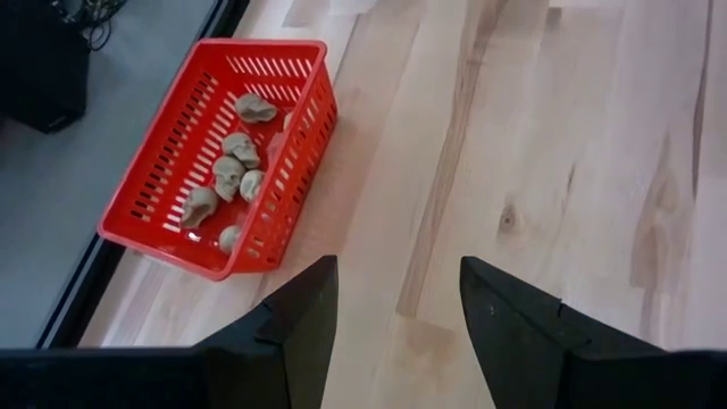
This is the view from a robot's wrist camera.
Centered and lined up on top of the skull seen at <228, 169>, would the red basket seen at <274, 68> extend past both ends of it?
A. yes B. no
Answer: A
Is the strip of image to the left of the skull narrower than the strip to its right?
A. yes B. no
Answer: A
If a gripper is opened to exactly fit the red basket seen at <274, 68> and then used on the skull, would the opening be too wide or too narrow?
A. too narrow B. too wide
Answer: B
